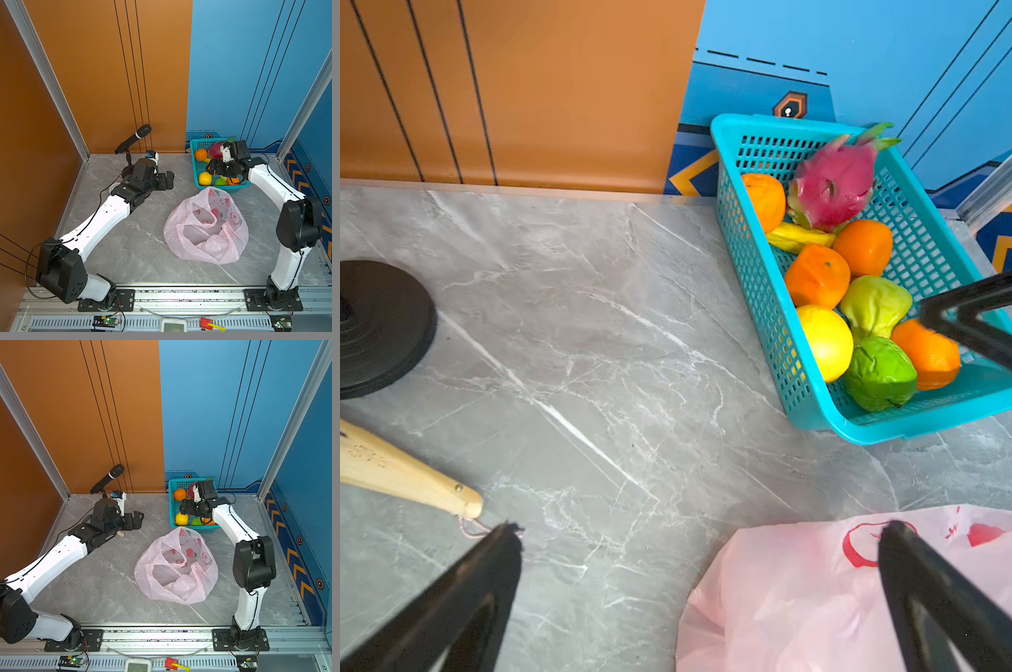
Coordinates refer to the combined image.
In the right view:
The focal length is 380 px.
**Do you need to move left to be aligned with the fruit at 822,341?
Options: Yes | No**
No

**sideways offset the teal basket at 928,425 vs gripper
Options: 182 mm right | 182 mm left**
182 mm right

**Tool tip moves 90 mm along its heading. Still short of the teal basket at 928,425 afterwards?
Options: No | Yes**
Yes

